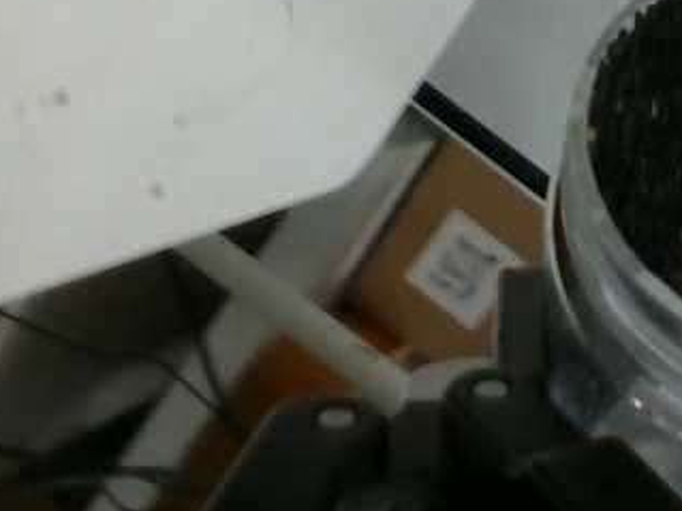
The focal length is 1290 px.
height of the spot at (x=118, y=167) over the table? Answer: 0.0 centimeters.
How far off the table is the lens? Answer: 21.3 centimeters.
